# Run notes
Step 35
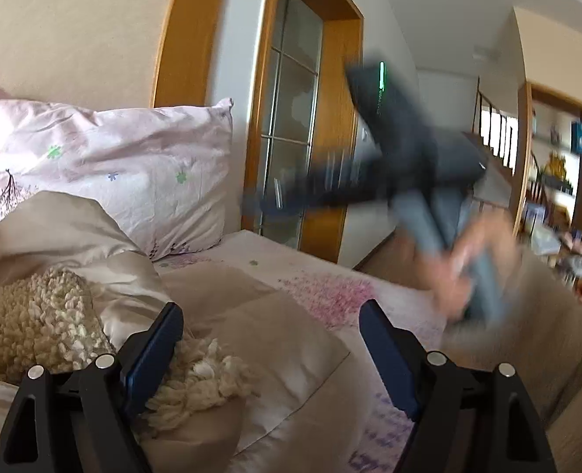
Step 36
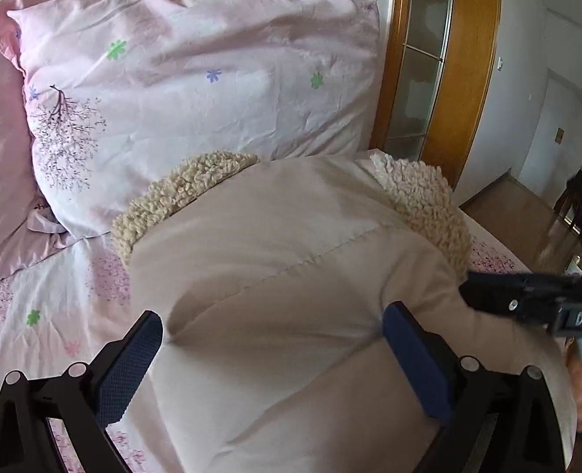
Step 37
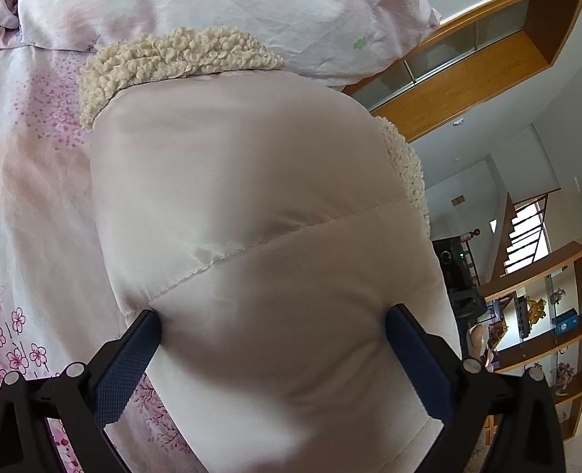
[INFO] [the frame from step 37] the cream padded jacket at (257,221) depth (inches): 4.0
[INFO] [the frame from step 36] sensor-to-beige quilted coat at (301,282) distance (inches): 4.4
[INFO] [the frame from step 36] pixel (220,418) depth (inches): 3.2
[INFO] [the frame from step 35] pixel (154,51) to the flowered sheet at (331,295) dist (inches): 26.7
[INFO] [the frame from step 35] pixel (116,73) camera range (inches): 16.6
